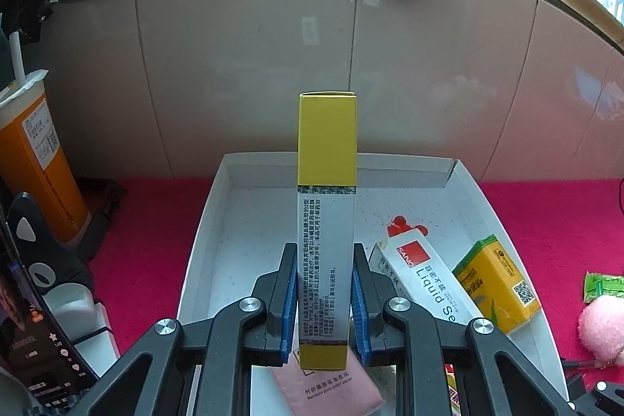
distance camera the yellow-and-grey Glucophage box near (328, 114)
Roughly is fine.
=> 10 centimetres
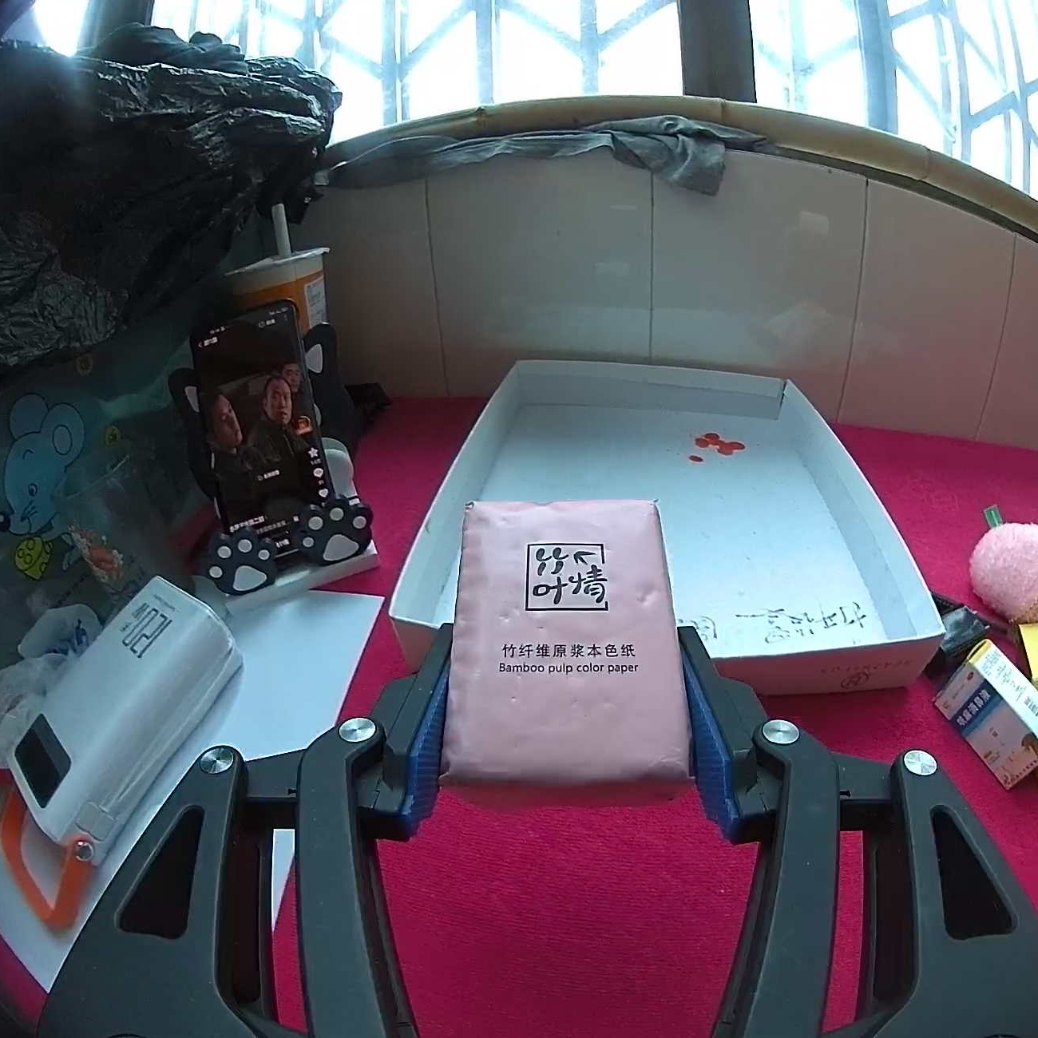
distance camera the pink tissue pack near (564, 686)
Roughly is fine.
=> 9 centimetres
